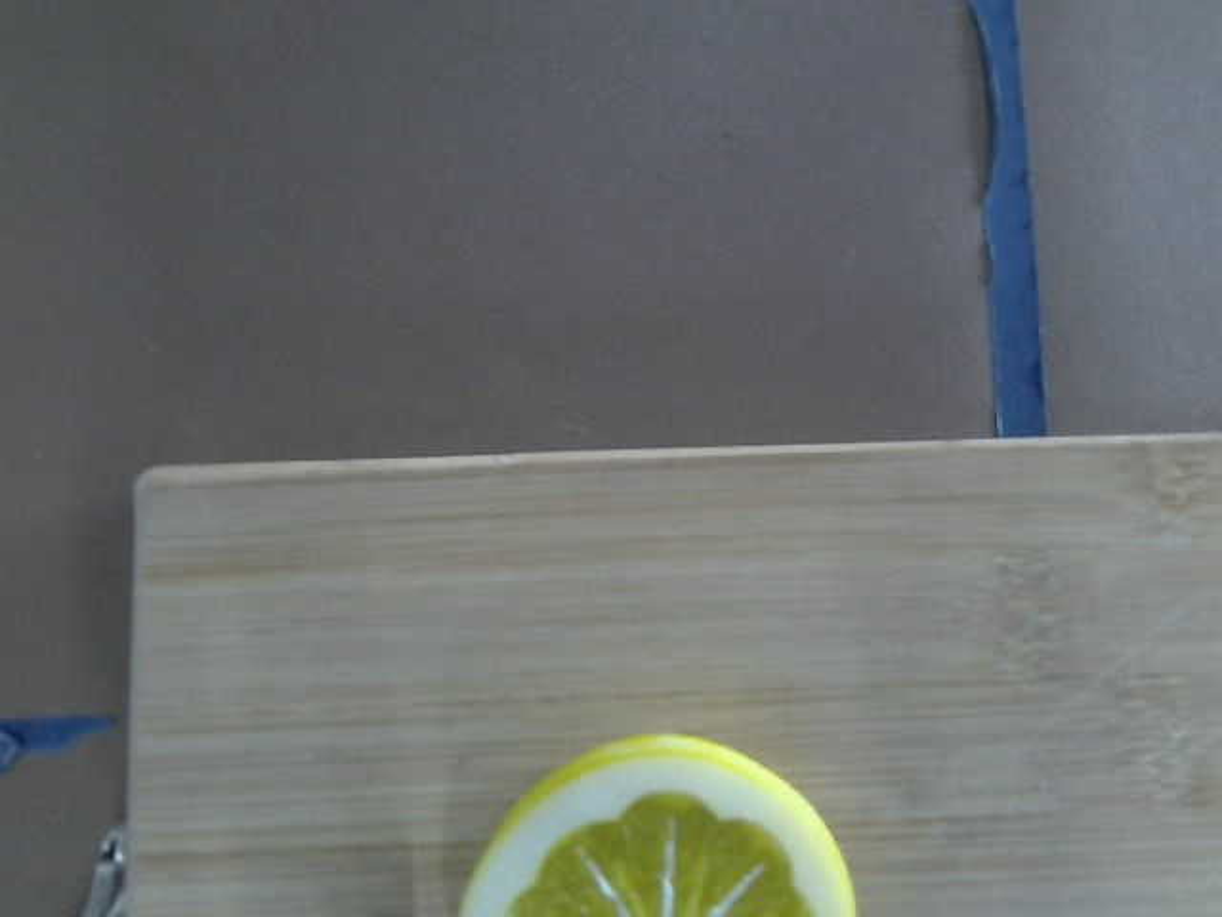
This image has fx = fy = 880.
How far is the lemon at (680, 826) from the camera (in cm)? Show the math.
Physical size ≈ 5.0 cm
Edge pixels: (501, 826), (825, 826)
Size in the image = 825 − 501 = 324 px
Distance from the camera = focal length × physical size / size in the image = 880 × 5.0 / 324 = 13.6 cm
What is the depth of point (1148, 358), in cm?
17.8
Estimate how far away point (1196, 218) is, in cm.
18.1
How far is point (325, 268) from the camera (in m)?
0.177
